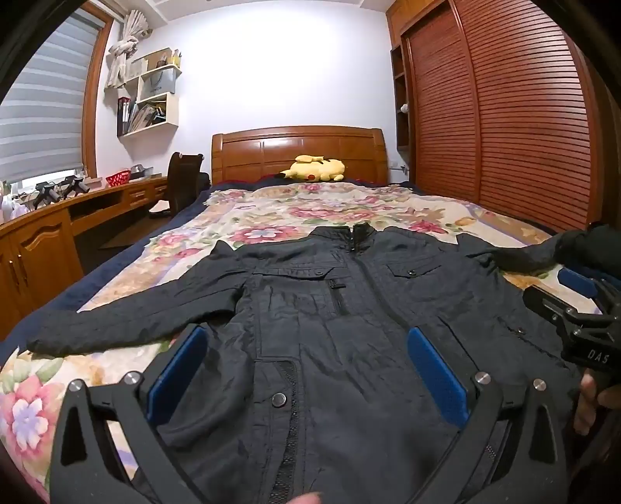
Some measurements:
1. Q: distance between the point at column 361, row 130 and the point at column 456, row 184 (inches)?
39.6 in
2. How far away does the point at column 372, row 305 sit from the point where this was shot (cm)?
33.9 cm
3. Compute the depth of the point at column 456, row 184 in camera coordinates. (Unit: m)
1.153 m
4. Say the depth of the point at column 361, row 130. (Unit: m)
1.795 m
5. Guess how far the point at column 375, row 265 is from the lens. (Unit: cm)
45.2 cm
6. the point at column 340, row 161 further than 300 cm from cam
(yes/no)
no
